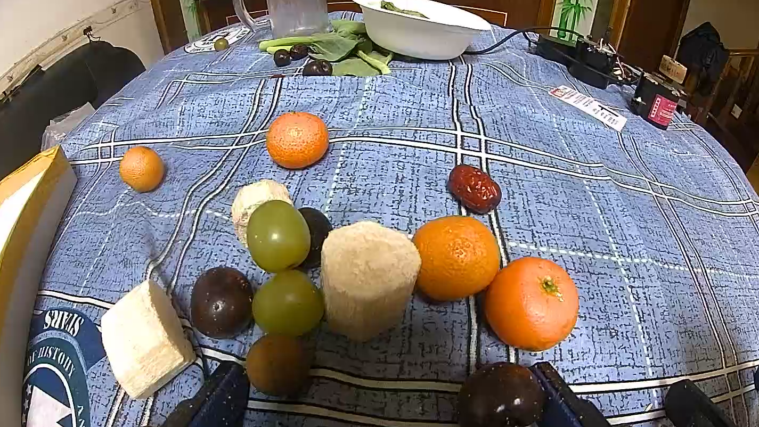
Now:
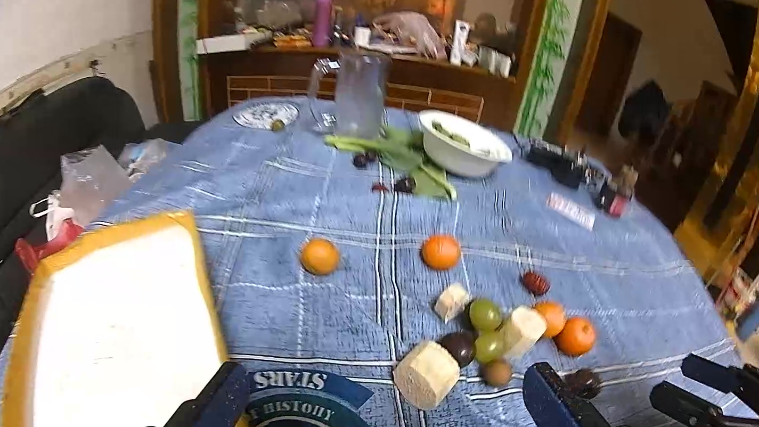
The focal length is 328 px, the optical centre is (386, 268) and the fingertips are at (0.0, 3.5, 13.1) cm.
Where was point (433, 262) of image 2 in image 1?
[277, 155]
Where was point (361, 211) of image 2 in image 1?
[233, 106]
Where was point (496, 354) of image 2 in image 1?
[294, 318]
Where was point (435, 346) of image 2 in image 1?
[143, 292]
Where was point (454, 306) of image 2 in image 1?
[242, 219]
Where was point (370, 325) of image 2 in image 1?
[148, 253]
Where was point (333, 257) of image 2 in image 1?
[149, 167]
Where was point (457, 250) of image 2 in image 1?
[322, 134]
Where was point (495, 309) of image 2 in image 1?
[295, 225]
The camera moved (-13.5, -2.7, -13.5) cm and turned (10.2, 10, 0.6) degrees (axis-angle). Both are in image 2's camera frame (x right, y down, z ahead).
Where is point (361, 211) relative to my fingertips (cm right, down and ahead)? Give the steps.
Same point in image 1: (233, 106)
Lens distortion: too large to triangulate
Depth ≈ 34.7 cm
Right of the camera ≈ -2.6 cm
Down from the camera ≈ -6.2 cm
Offset = (right, down, depth) − fingertips = (-2.6, -6.2, 34.7) − (0.0, 3.5, 13.1) = (-2.6, -9.7, 21.6) cm
Between the fingers? no
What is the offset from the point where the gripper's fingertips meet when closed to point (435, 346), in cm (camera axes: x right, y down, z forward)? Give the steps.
Same point in image 1: (143, 292)
Lens distortion: too large to triangulate
Depth ≈ 20.8 cm
Right of the camera ≈ 3.2 cm
Down from the camera ≈ 5.1 cm
Offset = (right, down, depth) − fingertips = (3.2, 5.1, 20.8) − (0.0, 3.5, 13.1) = (3.2, 1.6, 7.7) cm
Between the fingers? no
